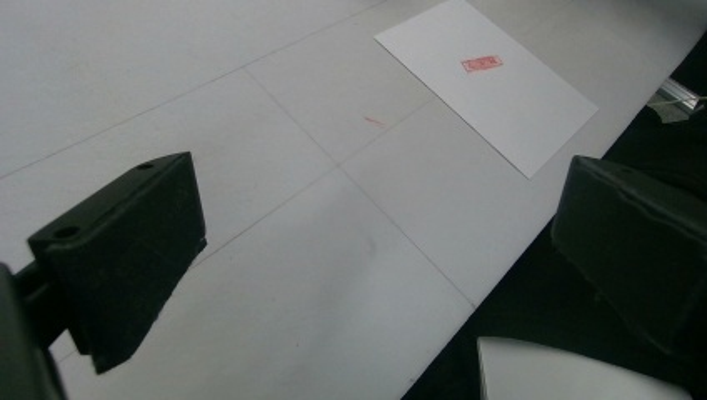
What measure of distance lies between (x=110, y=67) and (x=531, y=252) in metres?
0.280

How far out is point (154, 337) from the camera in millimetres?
152

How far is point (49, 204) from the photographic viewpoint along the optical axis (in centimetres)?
16.8

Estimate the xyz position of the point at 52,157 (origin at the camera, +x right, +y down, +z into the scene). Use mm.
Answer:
(-149, -21, 179)

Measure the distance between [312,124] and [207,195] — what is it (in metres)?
0.075

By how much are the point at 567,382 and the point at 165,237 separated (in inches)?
9.36

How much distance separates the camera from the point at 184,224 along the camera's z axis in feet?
0.266

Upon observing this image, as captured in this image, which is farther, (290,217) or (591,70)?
(591,70)

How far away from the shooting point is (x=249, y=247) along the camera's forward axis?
0.177 m

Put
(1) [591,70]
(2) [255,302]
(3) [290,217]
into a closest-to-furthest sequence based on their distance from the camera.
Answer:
(2) [255,302] → (3) [290,217] → (1) [591,70]

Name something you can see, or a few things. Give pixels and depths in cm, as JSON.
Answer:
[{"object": "sheet", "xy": [486, 85], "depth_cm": 26.4}]

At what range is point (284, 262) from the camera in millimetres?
177

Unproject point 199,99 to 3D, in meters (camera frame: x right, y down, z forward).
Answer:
(-0.090, -0.059, 0.212)

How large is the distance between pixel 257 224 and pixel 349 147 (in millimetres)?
72

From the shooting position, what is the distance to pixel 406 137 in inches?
8.98

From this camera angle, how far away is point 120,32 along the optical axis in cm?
22.3

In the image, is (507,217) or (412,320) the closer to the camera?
(412,320)

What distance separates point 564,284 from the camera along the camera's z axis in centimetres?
22.4
